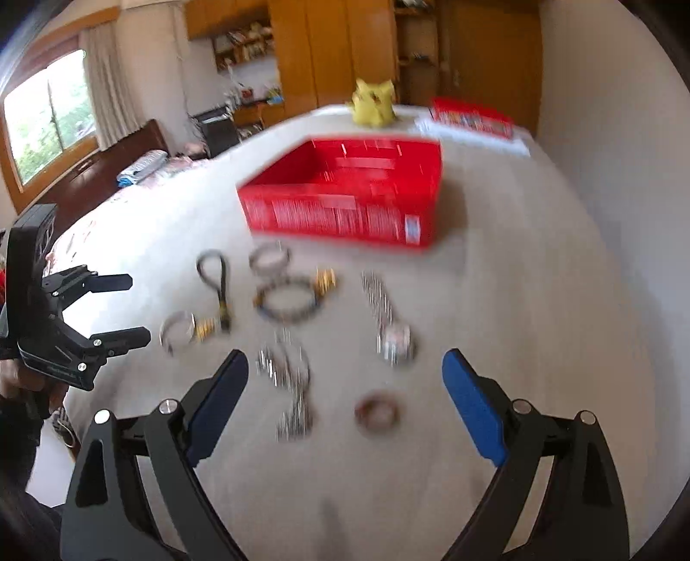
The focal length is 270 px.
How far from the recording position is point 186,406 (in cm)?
6.8

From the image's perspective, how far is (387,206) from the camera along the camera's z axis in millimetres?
253

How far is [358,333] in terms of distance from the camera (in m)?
0.219

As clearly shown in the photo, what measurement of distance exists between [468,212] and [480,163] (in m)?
0.240

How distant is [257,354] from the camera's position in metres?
0.211

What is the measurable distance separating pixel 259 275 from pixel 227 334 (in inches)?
3.15

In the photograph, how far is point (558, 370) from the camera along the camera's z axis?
0.541 ft

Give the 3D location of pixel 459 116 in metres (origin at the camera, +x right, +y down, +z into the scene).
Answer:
(0.321, -0.472, 0.595)

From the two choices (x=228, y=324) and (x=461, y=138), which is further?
(x=461, y=138)

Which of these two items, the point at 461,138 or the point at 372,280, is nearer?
the point at 372,280

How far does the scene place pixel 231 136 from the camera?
2.064 meters

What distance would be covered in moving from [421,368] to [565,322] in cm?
16.5

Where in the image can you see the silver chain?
[289,380]

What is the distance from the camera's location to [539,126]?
169.9 cm

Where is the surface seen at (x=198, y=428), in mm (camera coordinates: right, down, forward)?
(-46, 45, 63)

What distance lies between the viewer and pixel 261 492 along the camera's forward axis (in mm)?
130

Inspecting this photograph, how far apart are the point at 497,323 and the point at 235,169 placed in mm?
609

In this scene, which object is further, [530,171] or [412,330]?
[530,171]
